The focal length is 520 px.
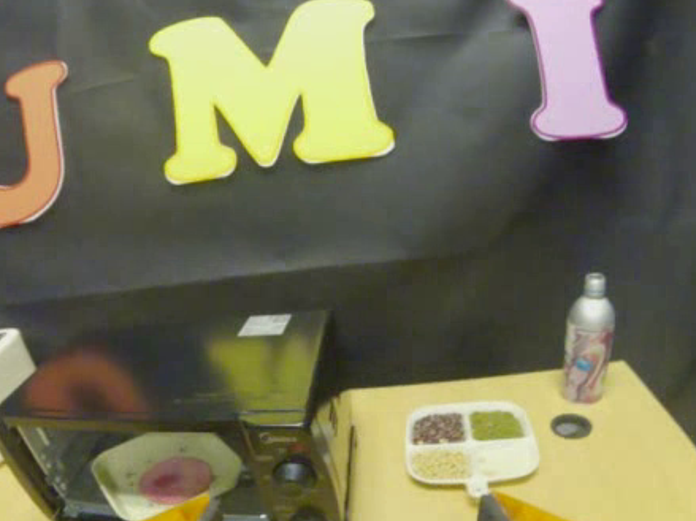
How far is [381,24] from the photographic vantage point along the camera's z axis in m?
0.71

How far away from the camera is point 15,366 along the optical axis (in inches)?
27.38

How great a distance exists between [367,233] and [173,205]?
1.056 ft

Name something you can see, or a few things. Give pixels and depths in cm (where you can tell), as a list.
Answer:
- plate (124, 472)
- divided dish (473, 442): 56.7 cm
- spray can (587, 341): 60.8 cm

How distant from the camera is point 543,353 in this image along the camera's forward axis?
83.9cm

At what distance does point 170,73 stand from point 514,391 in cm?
77.5

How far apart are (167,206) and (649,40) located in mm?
876

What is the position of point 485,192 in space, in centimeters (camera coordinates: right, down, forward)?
(21.5, -12.4, 76.7)

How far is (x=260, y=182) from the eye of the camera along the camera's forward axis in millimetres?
784

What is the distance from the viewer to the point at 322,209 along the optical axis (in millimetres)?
792

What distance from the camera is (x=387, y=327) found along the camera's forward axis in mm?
840

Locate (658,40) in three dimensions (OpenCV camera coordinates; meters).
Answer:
(0.523, -0.441, 0.663)

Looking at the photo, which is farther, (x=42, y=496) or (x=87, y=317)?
(x=87, y=317)

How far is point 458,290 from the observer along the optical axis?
32.15 inches

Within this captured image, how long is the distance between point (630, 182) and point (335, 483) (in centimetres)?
69.6

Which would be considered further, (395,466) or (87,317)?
(87,317)

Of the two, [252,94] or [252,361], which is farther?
[252,94]

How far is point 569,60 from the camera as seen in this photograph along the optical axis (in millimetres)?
687
